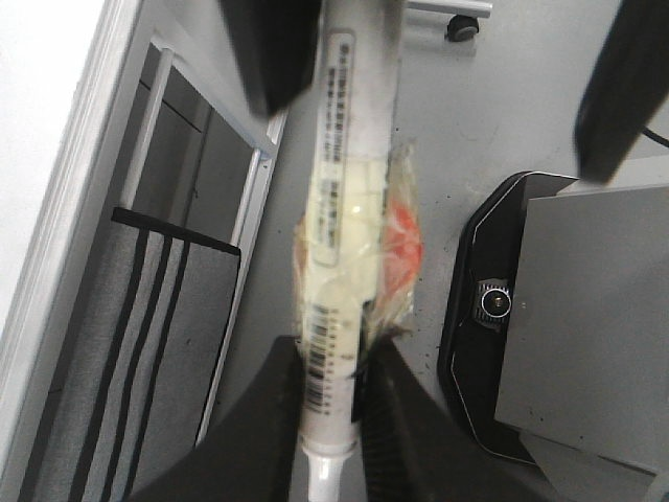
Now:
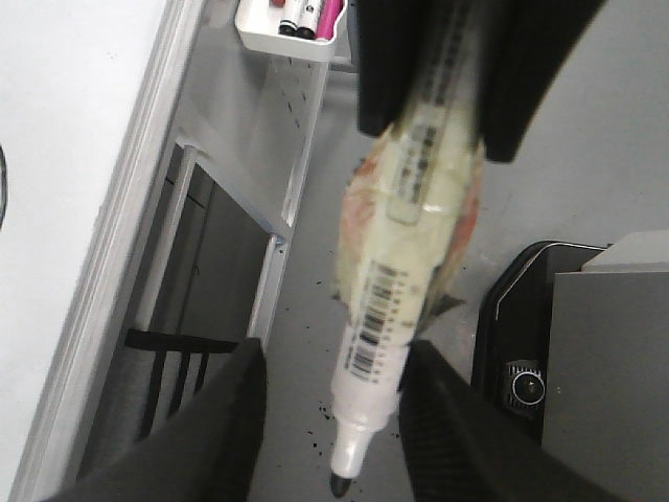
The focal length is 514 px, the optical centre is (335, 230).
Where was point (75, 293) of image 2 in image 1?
[59, 151]
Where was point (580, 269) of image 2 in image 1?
[555, 194]
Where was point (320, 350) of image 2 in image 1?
hidden
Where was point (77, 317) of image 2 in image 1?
[61, 171]
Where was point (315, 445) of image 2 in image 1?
hidden
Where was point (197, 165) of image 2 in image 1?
[174, 69]
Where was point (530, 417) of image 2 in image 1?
[496, 330]
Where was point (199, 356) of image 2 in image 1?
[180, 242]
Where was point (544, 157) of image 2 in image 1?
[533, 90]
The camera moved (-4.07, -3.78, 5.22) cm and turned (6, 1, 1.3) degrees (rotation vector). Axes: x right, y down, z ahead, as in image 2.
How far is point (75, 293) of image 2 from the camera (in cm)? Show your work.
Same point in image 1: (59, 151)
Lens distortion: small
Without the rotation = (59, 151) rotated by (-6, -1, -1.3) degrees = (49, 211)
Shift in y = 211 - 293 = -82 px
Pixels from centre = 211 - 230 = -19 px
Depth = (focal length * move down - pixels from centre * move ahead) / shift = (514 * (-3.78) - (-19) * 5.22) / (-82) = (-1942.92 - (-99.18)) / (-82) = -1843.74 / (-82) = 22.5 cm
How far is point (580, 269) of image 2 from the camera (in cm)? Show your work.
Same point in image 1: (555, 194)
Lens distortion: small
Without the rotation = (555, 194) rotated by (-6, -1, -1.3) degrees = (544, 243)
Shift in x = 544 - 580 = -36 px
Pixels from centre = 544 - 335 = 209 px
Depth = (focal length * move right - pixels from centre * move ahead) / shift = (514 * (-4.07) - 209 * 5.22) / (-36) = (-2091.98 - 1090.98) / (-36) = -3182.96 / (-36) = 88.4 cm
